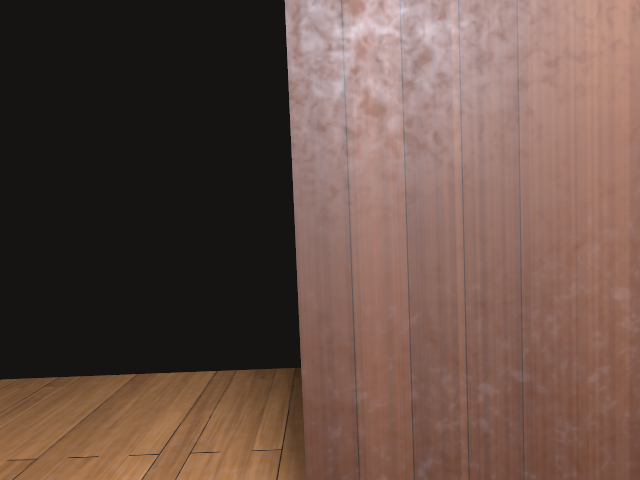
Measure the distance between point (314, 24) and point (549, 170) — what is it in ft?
2.524

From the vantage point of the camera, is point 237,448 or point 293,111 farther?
point 237,448

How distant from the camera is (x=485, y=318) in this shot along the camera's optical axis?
110.9 cm

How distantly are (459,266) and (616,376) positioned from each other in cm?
55.7

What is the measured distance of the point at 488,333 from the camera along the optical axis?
1111mm

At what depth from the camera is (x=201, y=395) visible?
219.3 centimetres

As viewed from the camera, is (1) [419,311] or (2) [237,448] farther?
(2) [237,448]

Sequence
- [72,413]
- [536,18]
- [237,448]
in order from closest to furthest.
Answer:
[536,18] < [237,448] < [72,413]

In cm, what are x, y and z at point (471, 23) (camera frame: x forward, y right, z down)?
(106.6, 41.6, -59.5)

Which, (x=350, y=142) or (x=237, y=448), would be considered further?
(x=237, y=448)

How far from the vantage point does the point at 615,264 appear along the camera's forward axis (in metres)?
1.099

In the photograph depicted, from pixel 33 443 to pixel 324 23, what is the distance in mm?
2133

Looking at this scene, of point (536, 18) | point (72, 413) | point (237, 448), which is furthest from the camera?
point (72, 413)

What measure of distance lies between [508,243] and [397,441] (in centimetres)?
65.4

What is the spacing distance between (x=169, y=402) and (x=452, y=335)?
1687 mm

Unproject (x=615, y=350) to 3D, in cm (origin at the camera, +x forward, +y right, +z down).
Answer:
(111.2, 84.7, 31.7)

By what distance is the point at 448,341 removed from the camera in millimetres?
1113

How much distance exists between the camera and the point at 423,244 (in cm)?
109.8

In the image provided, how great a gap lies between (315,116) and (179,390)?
1.891m

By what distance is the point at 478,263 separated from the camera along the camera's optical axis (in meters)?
1.101

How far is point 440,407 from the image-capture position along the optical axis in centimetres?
112.3

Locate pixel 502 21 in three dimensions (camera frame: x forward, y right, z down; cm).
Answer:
(106.6, 50.1, -60.0)

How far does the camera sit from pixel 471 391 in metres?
1.120
